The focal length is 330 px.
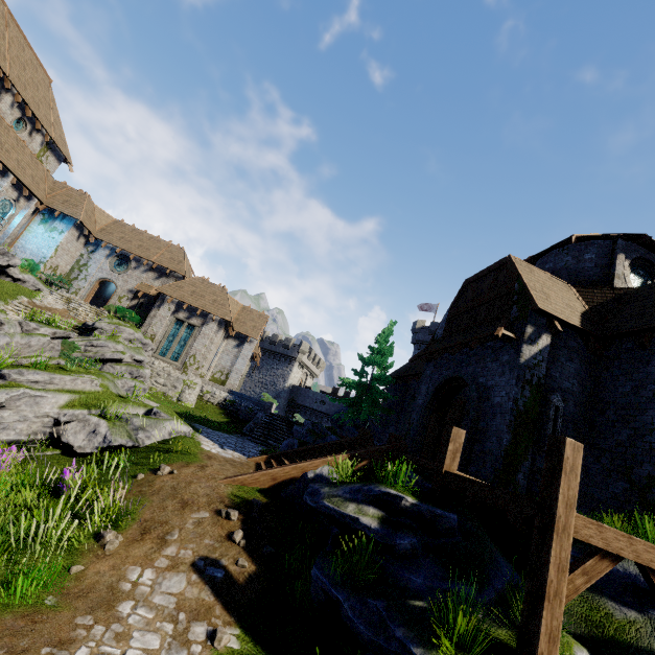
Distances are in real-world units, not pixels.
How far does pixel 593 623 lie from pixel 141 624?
305 inches

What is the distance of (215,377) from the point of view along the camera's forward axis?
31.3 m

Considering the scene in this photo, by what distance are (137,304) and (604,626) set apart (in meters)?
34.6

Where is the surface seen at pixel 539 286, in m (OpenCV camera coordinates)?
(7.95, -1.52, 12.51)

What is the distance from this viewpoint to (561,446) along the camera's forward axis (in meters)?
5.26

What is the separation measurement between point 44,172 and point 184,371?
69.5ft

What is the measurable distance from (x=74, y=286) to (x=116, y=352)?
567 inches

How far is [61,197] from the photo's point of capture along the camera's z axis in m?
29.3

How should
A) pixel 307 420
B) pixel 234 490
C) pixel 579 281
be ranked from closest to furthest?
pixel 234 490
pixel 579 281
pixel 307 420

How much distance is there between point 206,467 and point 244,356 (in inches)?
891

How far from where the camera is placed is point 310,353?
55.1 metres

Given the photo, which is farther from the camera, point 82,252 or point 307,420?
point 82,252

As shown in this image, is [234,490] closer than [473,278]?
Yes

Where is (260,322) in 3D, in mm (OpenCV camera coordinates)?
(-6853, -508, 34258)

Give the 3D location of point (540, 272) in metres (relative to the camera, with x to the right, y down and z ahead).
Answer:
(8.86, -2.29, 13.88)

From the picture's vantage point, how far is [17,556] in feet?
18.2

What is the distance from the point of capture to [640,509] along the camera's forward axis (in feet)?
28.7

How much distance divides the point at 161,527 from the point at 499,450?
917cm

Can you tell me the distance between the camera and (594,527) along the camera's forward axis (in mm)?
5029

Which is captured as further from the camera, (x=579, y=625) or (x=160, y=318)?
(x=160, y=318)

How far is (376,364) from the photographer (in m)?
24.7

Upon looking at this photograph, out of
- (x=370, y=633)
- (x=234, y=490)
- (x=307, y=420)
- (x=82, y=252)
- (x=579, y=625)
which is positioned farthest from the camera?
(x=82, y=252)

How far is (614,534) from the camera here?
200 inches
